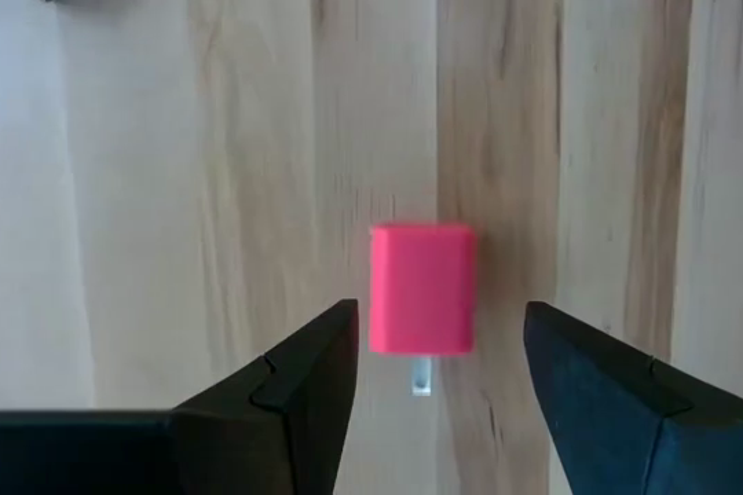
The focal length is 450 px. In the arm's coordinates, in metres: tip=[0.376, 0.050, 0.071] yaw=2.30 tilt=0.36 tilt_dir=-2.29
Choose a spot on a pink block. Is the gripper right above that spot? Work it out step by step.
Pink block: at (423, 288)
Going straight down, the gripper lands at: (438, 315)
Error right in the picture ~ -0.005 m
Error up in the picture ~ 0.008 m
Picture right, in the arm's axes = (cos(yaw), sin(yaw)) = (cos(2.30), sin(2.30)) = (-0.666, 0.746)
Picture up, in the arm's axes = (-sin(yaw), cos(yaw)) = (-0.746, -0.666)
Move = error right * picture right + error up * picture up = -0.005 * (-0.666, 0.746) + 0.008 * (-0.746, -0.666) = (-0.003, -0.009) m
Target = tip + move = (0.376, 0.050) + (-0.003, -0.009) = (0.373, 0.041) m
Length of the move = sqrt((-0.003)**2 + (-0.009)**2) = 0.009 m
Lined up (within 0.02 m)? 0.009 < 0.02, so yes
